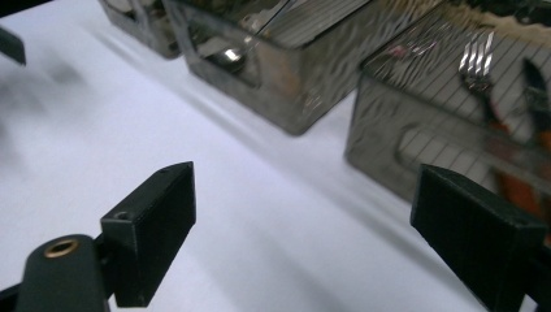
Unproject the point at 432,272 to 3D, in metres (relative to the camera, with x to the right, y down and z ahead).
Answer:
(0.085, 0.063, 0.153)

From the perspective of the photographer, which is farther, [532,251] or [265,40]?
[265,40]

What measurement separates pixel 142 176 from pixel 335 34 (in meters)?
0.17

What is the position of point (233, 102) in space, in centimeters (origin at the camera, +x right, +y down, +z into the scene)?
(-3.7, -4.8, 25.2)

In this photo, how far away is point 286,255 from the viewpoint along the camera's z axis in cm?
16.5

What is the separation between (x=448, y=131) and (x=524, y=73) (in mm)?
198

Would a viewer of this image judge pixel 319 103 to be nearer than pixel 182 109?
Yes

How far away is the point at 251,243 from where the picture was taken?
17.1 centimetres

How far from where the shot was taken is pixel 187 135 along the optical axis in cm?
23.1

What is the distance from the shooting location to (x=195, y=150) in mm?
221

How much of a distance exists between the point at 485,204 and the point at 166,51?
1.013 ft

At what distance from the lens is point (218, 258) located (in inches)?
6.57

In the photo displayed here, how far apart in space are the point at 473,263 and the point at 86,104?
31.4 centimetres

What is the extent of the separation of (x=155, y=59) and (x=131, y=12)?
0.190 feet

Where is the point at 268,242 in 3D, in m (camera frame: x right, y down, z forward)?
(-0.004, 0.052, 0.171)

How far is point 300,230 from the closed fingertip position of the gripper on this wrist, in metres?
0.07

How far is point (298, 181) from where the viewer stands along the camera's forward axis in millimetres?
196

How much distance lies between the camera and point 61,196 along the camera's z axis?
204 mm

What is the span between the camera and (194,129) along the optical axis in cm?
23.6

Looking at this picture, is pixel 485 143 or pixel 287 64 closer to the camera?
pixel 485 143

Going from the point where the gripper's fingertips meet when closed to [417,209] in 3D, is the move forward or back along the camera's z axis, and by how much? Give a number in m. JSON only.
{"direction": "back", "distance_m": 0.019}

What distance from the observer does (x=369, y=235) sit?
0.553 ft

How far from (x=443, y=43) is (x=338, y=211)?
19.3 centimetres

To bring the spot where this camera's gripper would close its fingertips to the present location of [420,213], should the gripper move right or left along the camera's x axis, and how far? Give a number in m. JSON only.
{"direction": "right", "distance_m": 0.039}

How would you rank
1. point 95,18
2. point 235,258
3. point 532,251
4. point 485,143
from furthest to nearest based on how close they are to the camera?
point 95,18 → point 235,258 → point 485,143 → point 532,251

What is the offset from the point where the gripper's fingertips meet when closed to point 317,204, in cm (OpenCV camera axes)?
(1.9, 2.5, 7.1)

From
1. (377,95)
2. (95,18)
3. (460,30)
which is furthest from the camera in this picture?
(95,18)
